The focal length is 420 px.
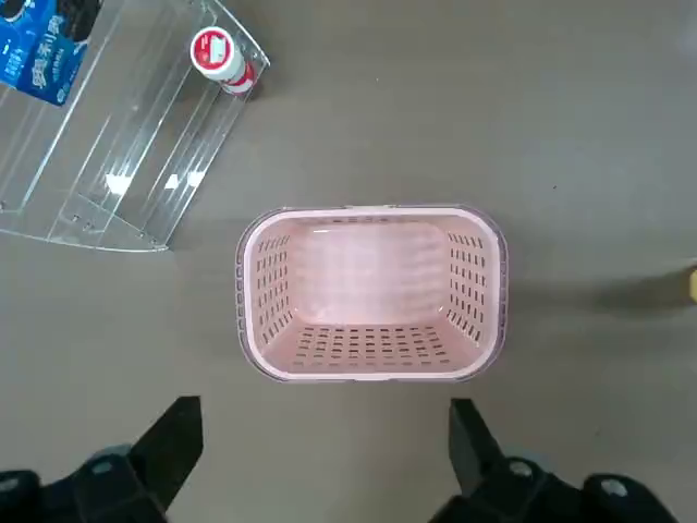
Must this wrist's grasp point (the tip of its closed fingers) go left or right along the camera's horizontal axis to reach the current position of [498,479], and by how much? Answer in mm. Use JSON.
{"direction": "right", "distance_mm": 41}

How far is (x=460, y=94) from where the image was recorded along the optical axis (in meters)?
0.60

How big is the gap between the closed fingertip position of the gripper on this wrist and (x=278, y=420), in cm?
56.6

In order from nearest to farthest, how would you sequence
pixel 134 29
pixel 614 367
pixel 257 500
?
pixel 134 29 → pixel 614 367 → pixel 257 500

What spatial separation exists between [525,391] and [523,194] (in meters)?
0.31

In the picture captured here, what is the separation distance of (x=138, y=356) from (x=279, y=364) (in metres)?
0.31

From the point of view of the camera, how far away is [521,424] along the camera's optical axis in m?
0.67

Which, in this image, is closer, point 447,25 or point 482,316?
point 482,316

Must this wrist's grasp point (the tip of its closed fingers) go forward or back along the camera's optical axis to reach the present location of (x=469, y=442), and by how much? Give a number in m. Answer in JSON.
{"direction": "back", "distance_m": 0.045}

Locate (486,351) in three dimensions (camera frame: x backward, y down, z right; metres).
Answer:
(-0.474, 0.094, 0.153)

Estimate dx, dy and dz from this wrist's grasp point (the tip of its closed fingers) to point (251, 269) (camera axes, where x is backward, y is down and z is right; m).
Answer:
(-0.316, -0.048, -0.102)

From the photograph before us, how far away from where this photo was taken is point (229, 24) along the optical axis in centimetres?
58.2

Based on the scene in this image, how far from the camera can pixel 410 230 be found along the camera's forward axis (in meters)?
0.62

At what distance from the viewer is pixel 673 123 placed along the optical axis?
603mm

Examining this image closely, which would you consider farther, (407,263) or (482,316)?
(407,263)

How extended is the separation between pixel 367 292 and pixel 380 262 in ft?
0.17

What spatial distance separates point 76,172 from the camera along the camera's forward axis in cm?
62.1

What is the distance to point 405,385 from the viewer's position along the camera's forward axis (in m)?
0.66

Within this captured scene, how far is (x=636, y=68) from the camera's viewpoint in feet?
1.95

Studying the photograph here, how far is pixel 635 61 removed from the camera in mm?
593

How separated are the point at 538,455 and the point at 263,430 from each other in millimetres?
445

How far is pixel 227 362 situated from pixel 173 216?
0.787 ft

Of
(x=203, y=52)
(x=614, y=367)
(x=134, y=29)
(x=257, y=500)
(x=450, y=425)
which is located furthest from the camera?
(x=257, y=500)

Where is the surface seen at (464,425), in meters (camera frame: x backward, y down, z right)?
(-0.119, 0.045, 0.032)

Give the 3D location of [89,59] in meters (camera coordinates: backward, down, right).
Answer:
(-0.439, -0.219, -0.273)

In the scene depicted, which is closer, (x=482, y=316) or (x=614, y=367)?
(x=482, y=316)

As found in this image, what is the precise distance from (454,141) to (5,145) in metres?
0.65
